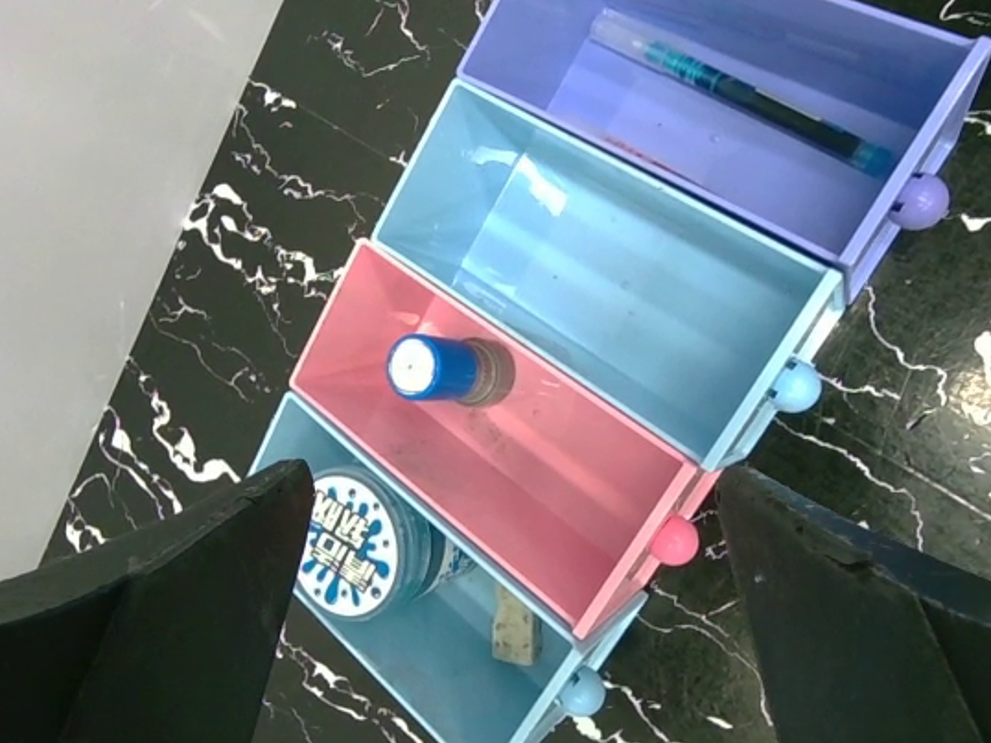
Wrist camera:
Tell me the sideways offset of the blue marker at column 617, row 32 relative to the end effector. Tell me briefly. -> Estimate: 0.042 m to the right.
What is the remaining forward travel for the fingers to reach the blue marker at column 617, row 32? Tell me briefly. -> Approximately 0.247 m.
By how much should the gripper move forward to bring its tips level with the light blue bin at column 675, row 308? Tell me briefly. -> 0.145 m more.
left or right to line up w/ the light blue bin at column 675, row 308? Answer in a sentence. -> I'd say right.
